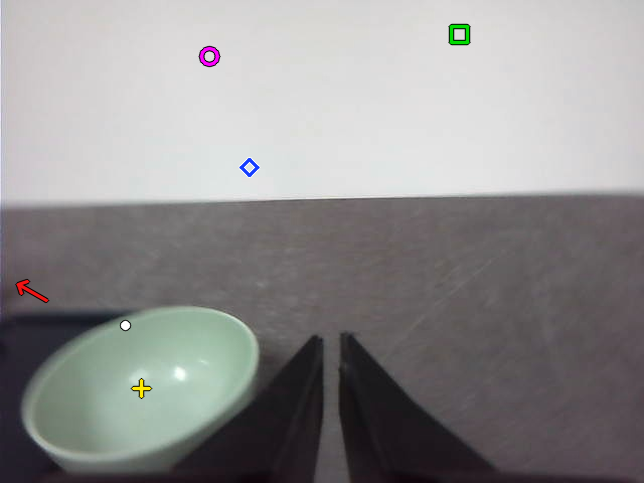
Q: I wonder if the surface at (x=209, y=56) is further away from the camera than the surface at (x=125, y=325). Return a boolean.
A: True
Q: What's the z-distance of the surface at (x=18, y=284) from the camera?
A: 495 millimeters
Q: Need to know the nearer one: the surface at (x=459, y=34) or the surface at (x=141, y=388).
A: The surface at (x=141, y=388)
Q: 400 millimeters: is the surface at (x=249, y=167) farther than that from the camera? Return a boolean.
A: True
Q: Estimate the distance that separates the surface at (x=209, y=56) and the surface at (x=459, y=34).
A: 356 millimeters
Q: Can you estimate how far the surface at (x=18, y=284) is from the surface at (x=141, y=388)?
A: 253 millimeters
